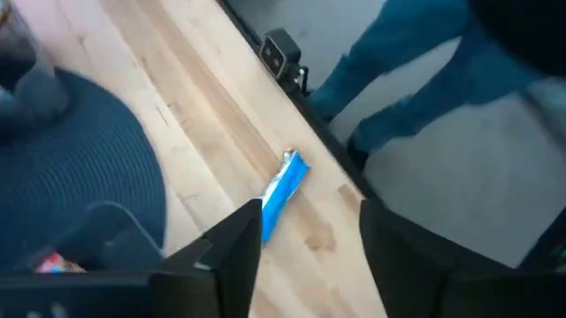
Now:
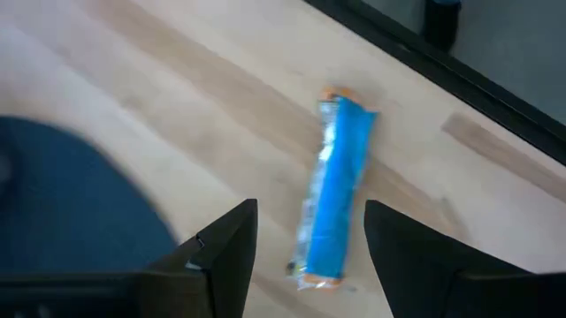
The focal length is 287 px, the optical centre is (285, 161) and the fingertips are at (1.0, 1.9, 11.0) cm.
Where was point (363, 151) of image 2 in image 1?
[297, 183]
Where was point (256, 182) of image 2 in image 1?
[233, 181]
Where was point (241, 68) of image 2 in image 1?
[247, 117]
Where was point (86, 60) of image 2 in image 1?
[156, 71]
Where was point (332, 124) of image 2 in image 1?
[288, 164]
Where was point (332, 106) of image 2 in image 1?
[290, 155]
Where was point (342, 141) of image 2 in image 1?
[289, 173]
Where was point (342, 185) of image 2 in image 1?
[282, 196]
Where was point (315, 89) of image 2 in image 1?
[282, 144]
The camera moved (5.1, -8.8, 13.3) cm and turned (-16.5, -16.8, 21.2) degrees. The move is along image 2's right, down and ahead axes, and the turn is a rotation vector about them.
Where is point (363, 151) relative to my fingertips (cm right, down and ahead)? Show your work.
In image 1: (297, 183)
Lens distortion: small
Corrected for the turn = (297, 183) rotated by (16.5, 16.8, -21.2) degrees = (377, 77)
Shift in y = 77 - 151 = -74 px
Pixels from centre = 77 - 161 = -84 px
Depth = (focal length * move down - pixels from centre * move ahead) / shift = (287 * (-8.8) - (-84) * 13.3) / (-74) = (-2525.6 - (-1117.2)) / (-74) = -1408.4 / (-74) = 19.0 cm
Right of the camera = (x - centre x) * depth / focal length = (363 - 285) * 19.0 / 287 = 5.2 cm
Down from the camera = (y - centre y) * depth / focal length = (151 - 161) * 19.0 / 287 = -0.7 cm
Offset = (right, down, depth) - fingertips = (5.2, -0.7, 19.0) - (1.0, 1.9, 11.0) = (4.2, -2.6, 8.0) cm
Would the fingertips close on that exact spot? no
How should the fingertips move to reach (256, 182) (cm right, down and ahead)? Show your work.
In image 1: (233, 181)
Lens distortion: small
Corrected for the turn = (233, 181) rotated by (16.5, 16.8, -21.2) degrees = (312, 101)
Shift in y = 101 - 182 = -81 px
Pixels from centre = 101 - 161 = -60 px
Depth = (focal length * move down - pixels from centre * move ahead) / shift = (287 * (-8.8) - (-60) * 13.3) / (-81) = (-2525.6 - (-798)) / (-81) = -1727.6 / (-81) = 21.3 cm
Right of the camera = (x - centre x) * depth / focal length = (256 - 285) * 21.3 / 287 = -2.2 cm
Down from the camera = (y - centre y) * depth / focal length = (182 - 161) * 21.3 / 287 = 1.6 cm
Offset = (right, down, depth) - fingertips = (-2.2, 1.6, 21.3) - (1.0, 1.9, 11.0) = (-3.2, -0.3, 10.3) cm
Would the fingertips close on that exact spot? no
